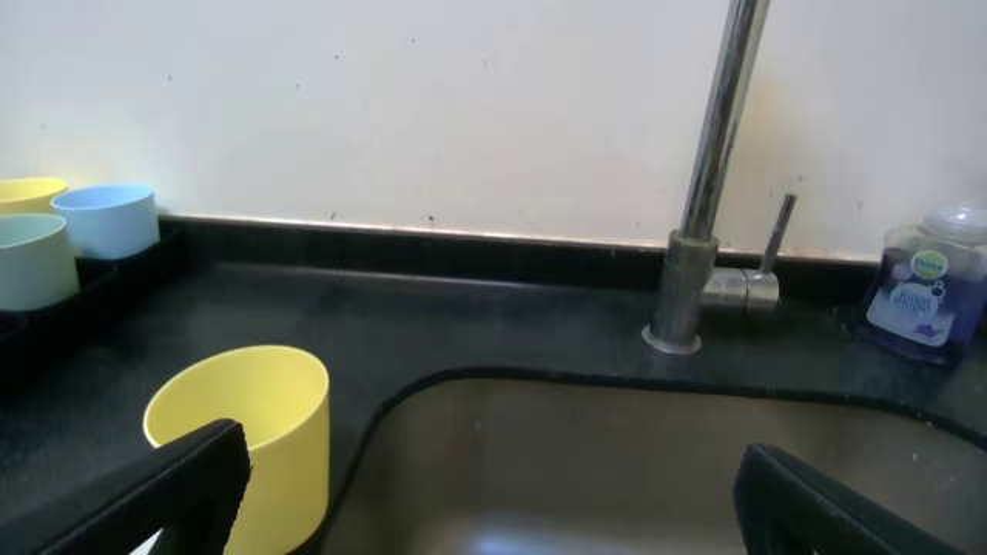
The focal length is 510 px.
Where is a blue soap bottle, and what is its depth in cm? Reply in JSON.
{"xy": [924, 285], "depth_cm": 42.4}
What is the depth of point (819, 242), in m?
0.50
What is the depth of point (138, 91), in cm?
46.9
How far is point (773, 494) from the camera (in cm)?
8.5
